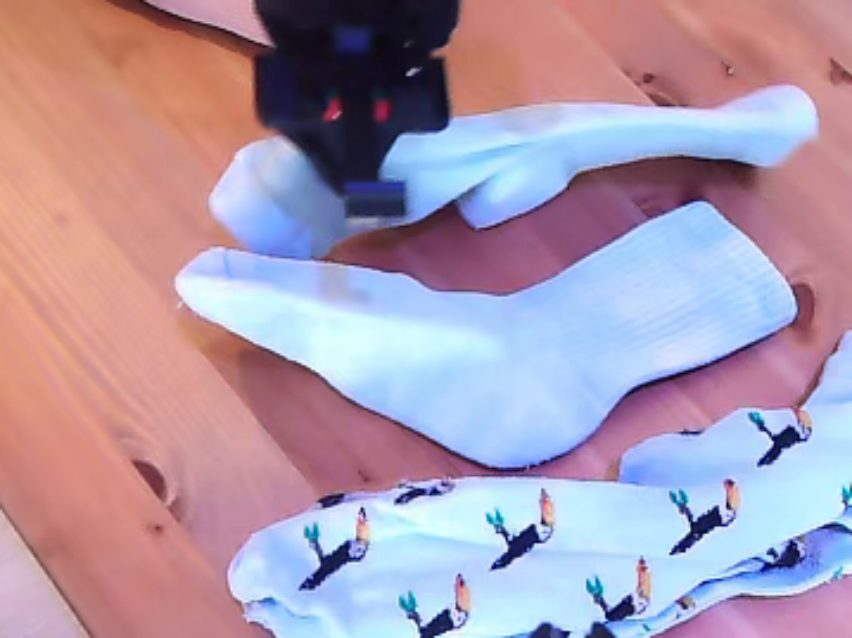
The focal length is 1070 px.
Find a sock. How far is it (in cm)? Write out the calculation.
Pixel: (516, 378)
Opposite edges: (303, 364), (795, 316)
Apparent size = √((795 - 303)² + (364 - 316)²) = 494 px
Physical size ≈ 19.2 cm
Depth = focal length · physical size / apparent size = 1070 · 19.2 / 494 = 41.6 cm
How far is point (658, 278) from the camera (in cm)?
42.4
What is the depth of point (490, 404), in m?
0.390
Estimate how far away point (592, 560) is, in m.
0.355
